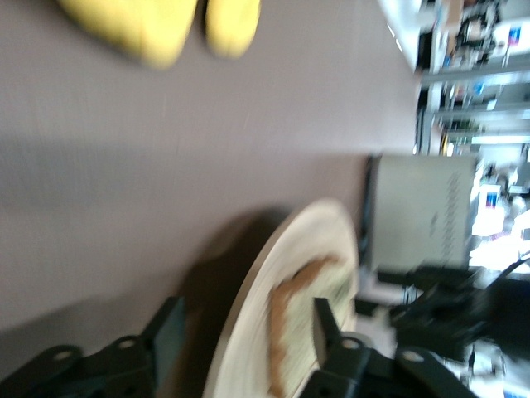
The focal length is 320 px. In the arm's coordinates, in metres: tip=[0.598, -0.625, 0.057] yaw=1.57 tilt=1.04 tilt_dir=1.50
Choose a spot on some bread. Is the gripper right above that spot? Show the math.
Bread: at (326, 277)
Where the gripper would land: (166, 299)
Offset right in the image ≈ 0.165 m
Offset up in the image ≈ -0.036 m (as if seen from straight overhead; perspective puts the point's pixel above the landing spot)
Image right, in the arm's axes = (cos(yaw), sin(yaw)) = (cos(1.57), sin(1.57)) = (0.001, 1.000)
Image up, in the arm's axes = (-sin(yaw), cos(yaw)) = (-1.000, 0.001)
Move = offset right * image right + offset up * image up = 0.165 * (0.001, 1.000) + (-0.036) * (-1.000, 0.001) = (0.036, 0.165) m
Target = tip + move = (0.598, -0.625) + (0.036, 0.165) = (0.634, -0.460) m
Length of the move = sqrt(0.036^2 + 0.165^2) = 0.169 m
Lined up (within 0.02 m)? 0.169 >= 0.02, so no
